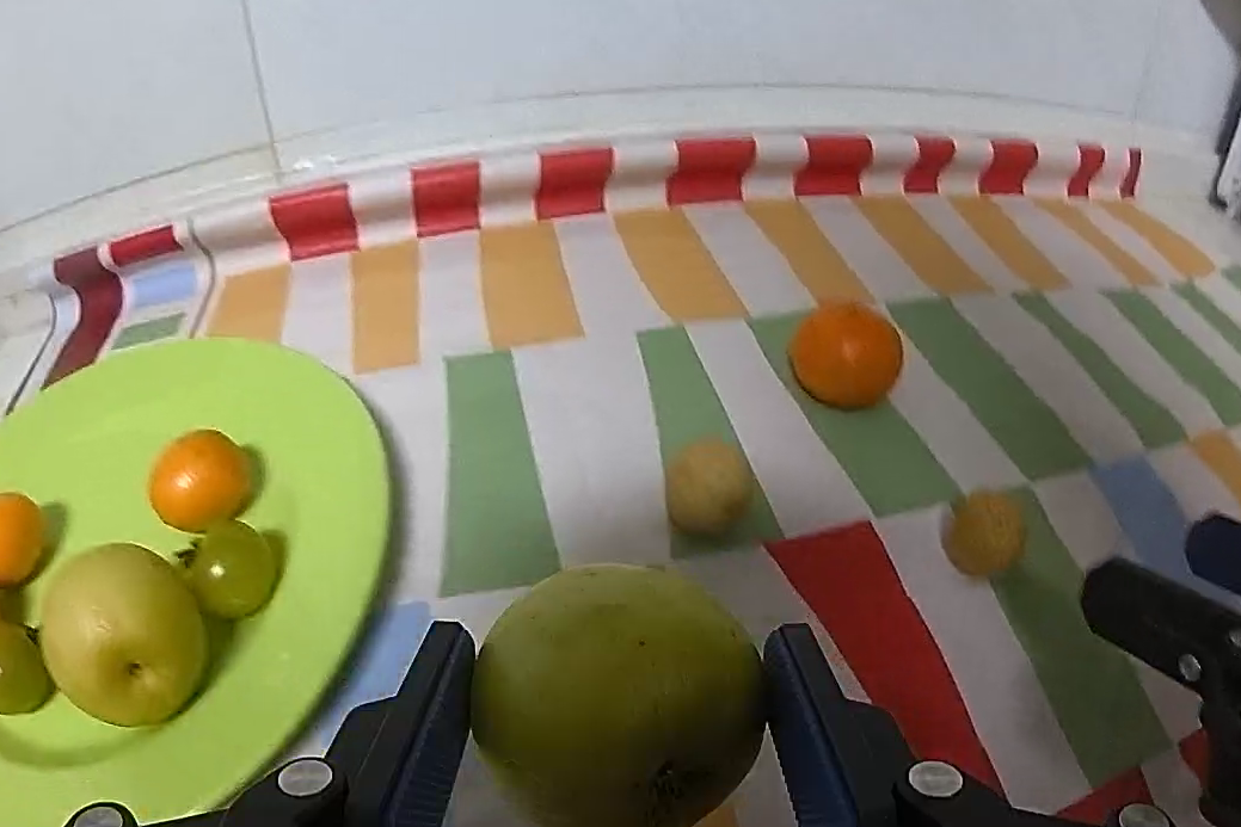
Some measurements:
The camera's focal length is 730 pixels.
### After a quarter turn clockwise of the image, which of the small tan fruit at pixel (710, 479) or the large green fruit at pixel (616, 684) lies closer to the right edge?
The small tan fruit

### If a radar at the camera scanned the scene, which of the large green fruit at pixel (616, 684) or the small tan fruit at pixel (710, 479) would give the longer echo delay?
The small tan fruit

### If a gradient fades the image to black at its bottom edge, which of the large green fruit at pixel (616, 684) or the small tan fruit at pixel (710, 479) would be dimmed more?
The large green fruit

